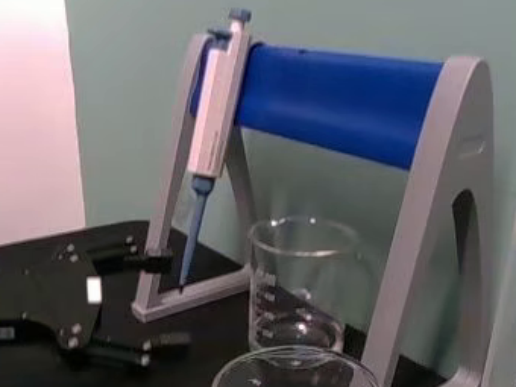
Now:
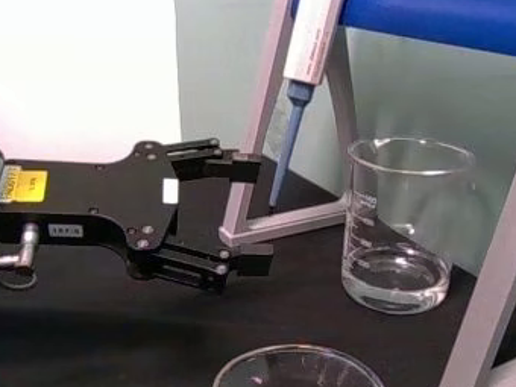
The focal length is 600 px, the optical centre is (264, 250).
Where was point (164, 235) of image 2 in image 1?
[92, 333]
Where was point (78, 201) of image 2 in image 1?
[9, 306]
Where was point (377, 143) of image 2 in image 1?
[273, 223]
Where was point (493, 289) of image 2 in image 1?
[377, 356]
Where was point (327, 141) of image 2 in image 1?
[228, 215]
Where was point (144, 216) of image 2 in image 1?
[72, 315]
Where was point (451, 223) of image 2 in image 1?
[341, 293]
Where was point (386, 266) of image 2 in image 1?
[287, 333]
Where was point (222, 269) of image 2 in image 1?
[145, 360]
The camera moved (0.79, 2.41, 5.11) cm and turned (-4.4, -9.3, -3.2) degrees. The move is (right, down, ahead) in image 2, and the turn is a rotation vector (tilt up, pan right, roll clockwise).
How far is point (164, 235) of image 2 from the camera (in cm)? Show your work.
Same point in image 1: (92, 333)
Lens distortion: small
Corrected for the turn = (92, 333) rotated by (4.4, 9.3, 3.2) degrees = (191, 278)
Parallax in y = 278 - 235 = 43 px
Pixels from centre = 278 - 250 = 28 px
Depth = (focal length × move down - pixels from centre × move ahead) / parallax = (600 × 2.41 - 28 × 5.11) / 43 = (1446 - 143.08) / 43 = 1302.92 / 43 = 30.3 cm
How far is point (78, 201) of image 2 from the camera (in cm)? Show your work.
Same point in image 1: (9, 306)
Lens distortion: small
Corrected for the turn = (9, 306) rotated by (4.4, 9.3, 3.2) degrees = (117, 247)
Parallax in y = 247 - 201 = 46 px
Pixels from centre = 247 - 250 = -3 px
Depth = (focal length × move down - pixels from centre × move ahead) / parallax = (600 × 2.41 - (-3) × 5.11) / 46 = (1446 - (-15.33)) / 46 = 1461.33 / 46 = 31.8 cm
